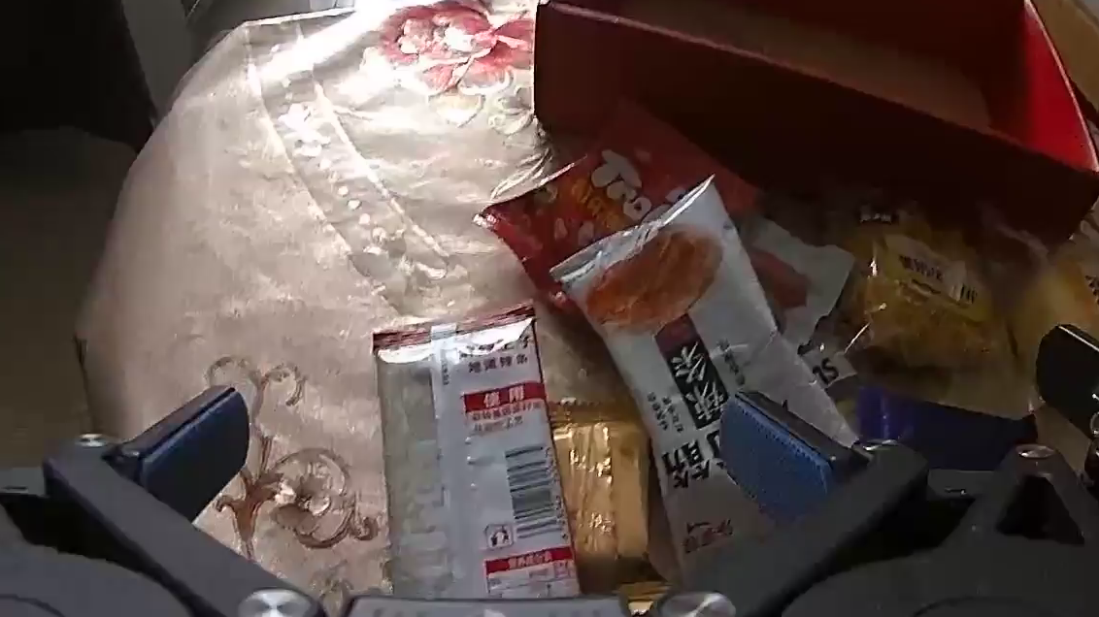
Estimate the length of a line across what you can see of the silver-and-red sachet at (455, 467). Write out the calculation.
True size ≈ 5.7 cm
Edge pixels: (386, 479), (554, 451)
Apparent size = √((554 - 386)² + (479 - 451)²) = 170 px
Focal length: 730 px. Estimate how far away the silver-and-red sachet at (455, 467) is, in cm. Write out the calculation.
Depth = focal length × true size / apparent size = 730 × 5.7 / 170 = 24.5 cm
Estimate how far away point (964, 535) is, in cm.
6.3
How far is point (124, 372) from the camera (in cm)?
26.6
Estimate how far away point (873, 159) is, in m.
0.287
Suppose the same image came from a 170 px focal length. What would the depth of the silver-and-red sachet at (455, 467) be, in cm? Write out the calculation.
Depth = focal length × true size / apparent size = 170 × 5.7 / 170 = 5.7 cm
